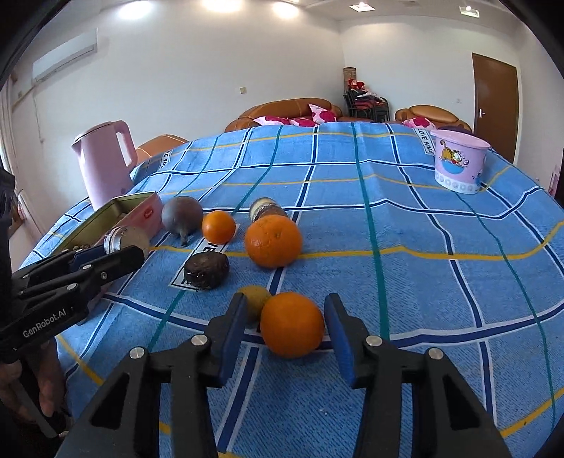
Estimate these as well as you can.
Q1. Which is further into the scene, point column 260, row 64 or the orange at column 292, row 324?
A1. Point column 260, row 64.

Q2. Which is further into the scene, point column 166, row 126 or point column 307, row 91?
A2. Point column 307, row 91.

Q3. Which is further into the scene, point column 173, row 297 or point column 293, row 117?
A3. Point column 293, row 117.

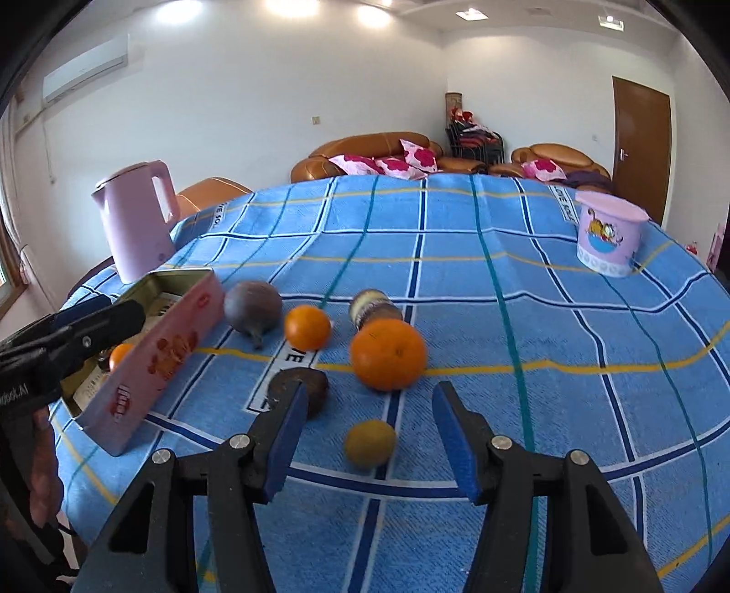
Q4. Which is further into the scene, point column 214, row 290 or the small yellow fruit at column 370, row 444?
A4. Point column 214, row 290.

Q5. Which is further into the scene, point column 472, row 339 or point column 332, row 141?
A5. Point column 332, row 141.

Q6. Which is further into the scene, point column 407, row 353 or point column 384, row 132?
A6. Point column 384, row 132.

